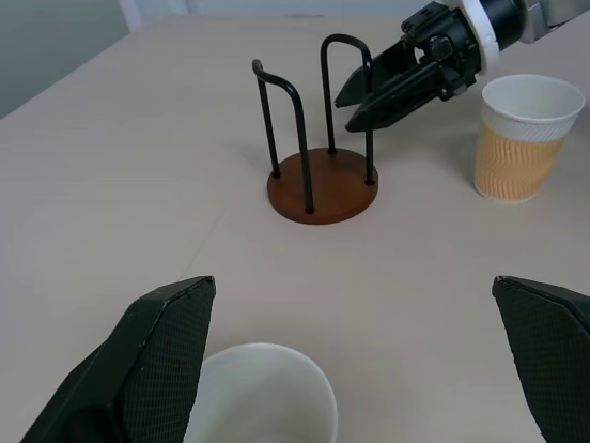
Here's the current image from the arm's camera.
the cup at x=556, y=102 length estimate (cm): 9.9
the cup at x=556, y=102 observed depth (cm): 31.7
range to the holder at x=321, y=186 (cm): 39.0
